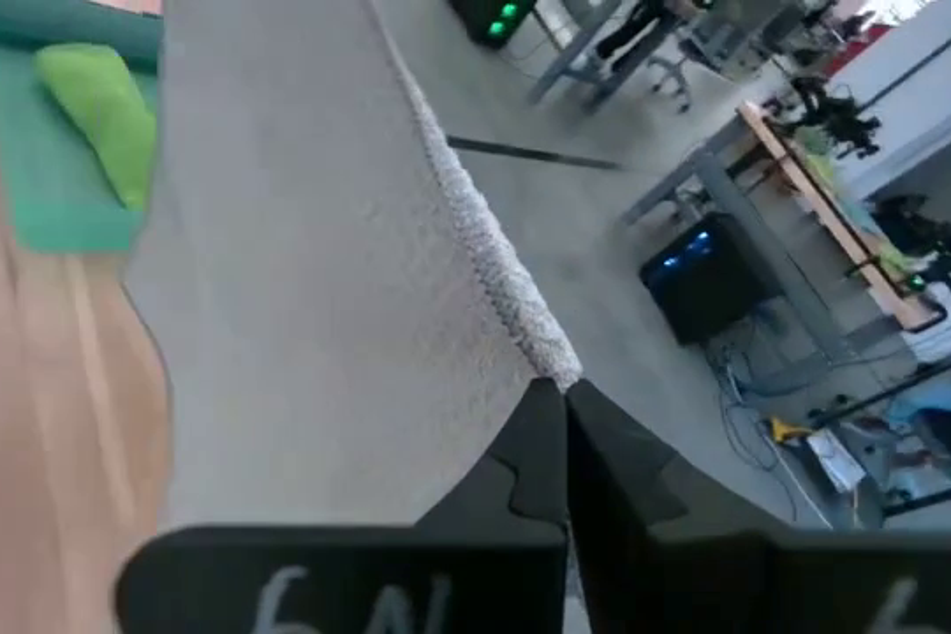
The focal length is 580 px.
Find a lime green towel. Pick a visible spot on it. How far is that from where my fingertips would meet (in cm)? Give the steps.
Where the fingertips would meet: at (547, 416), depth ≈ 10.9 cm
Lime green towel: at (103, 108), depth ≈ 51.8 cm
Forward = object depth - fingertip depth = 51.8 - 10.9 = 40.9 cm
Right of the fingertips ≈ -36.6 cm
Down from the fingertips ≈ -21.0 cm
Total distance = sqrt(forward^2 + right^2 + down^2) = sqrt(40.9^2 + (-36.6)^2 + (-21.0)^2) = 58.8 cm
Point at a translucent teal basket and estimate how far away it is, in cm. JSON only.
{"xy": [37, 194], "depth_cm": 47.9}
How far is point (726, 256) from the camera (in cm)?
271.5
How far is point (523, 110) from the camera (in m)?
3.21
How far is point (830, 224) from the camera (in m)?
2.49
